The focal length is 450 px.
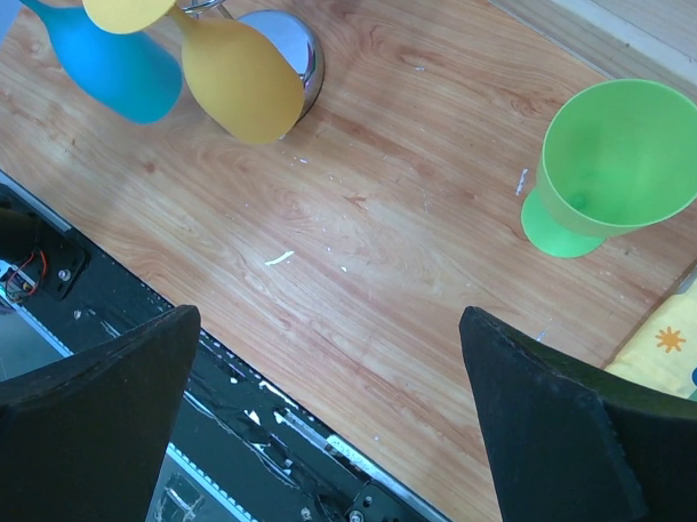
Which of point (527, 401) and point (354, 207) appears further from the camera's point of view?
point (354, 207)

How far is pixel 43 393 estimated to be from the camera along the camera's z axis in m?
0.077

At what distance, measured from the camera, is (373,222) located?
44.6cm

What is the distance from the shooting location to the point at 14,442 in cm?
6.8

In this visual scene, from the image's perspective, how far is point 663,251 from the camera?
1.220ft

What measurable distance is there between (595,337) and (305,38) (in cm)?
41.1

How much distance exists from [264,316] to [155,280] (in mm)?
145

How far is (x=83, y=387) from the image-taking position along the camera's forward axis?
8.6 centimetres

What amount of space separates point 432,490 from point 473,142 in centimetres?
32.6

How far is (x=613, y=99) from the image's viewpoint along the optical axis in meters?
0.257

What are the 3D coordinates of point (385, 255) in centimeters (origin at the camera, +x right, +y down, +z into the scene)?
(3.6, -0.6, 43.8)

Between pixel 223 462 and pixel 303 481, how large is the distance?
88 mm

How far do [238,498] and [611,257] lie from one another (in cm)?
42.1

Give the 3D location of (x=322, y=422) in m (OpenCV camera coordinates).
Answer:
(-0.025, 0.158, 0.435)

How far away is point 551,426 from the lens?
87mm

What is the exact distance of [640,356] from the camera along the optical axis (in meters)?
0.350

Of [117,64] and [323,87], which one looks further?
[323,87]

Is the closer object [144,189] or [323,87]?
[323,87]

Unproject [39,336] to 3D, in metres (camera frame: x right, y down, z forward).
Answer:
(-0.382, 0.093, 0.543)

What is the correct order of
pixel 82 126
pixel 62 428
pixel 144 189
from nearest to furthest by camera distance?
pixel 62 428
pixel 144 189
pixel 82 126

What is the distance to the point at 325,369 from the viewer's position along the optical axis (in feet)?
1.443

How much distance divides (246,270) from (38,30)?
48.7 cm

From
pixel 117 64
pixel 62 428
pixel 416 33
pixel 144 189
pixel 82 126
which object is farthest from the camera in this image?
pixel 82 126
